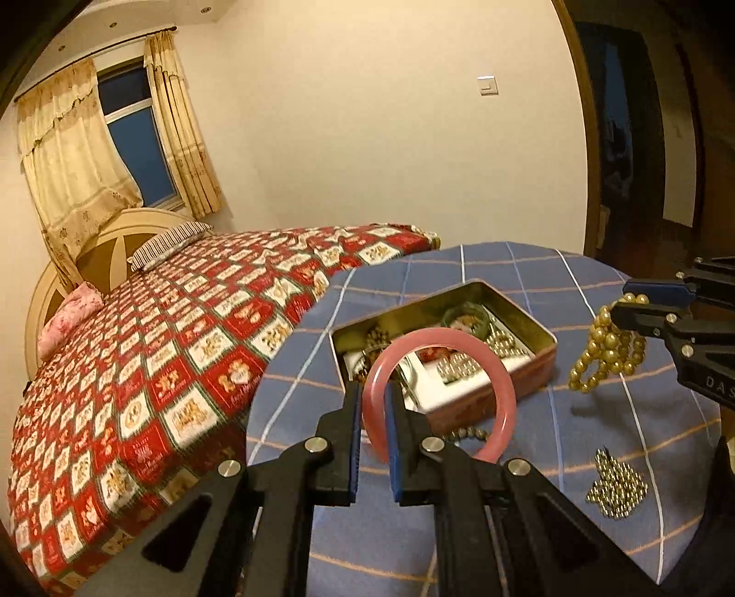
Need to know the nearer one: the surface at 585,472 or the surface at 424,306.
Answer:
the surface at 585,472
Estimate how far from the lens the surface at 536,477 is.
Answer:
Depth: 56 mm.
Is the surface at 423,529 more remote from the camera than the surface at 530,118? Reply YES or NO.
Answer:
NO
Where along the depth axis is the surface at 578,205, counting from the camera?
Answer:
Approximately 999 mm.
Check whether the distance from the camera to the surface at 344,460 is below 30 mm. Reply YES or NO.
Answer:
NO
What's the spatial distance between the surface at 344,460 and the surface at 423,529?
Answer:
Best guess: 152 mm.
